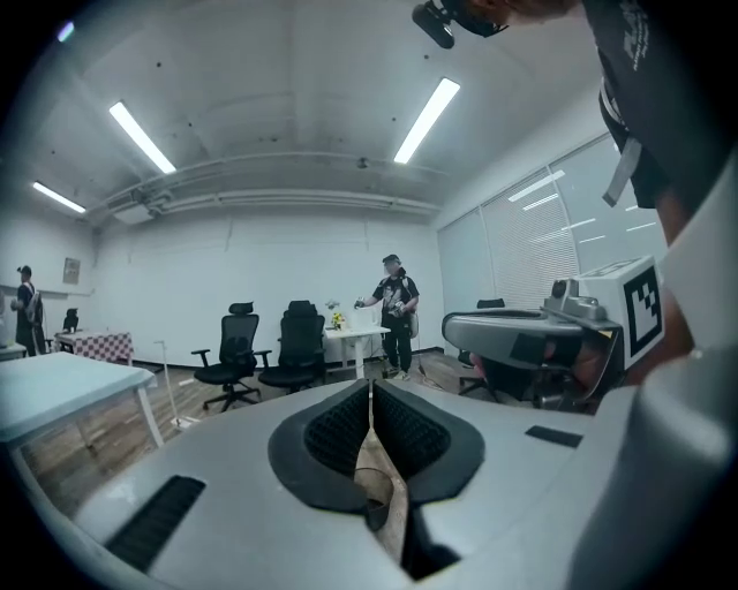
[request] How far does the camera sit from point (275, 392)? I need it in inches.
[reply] 71.1 in
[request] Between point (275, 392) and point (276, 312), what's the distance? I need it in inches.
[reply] 48.8 in
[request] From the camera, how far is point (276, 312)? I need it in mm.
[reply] 2585 mm
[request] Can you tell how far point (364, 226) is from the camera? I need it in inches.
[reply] 122.1 in
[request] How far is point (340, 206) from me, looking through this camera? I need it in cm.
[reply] 300.9 cm
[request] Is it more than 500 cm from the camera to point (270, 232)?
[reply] Nope
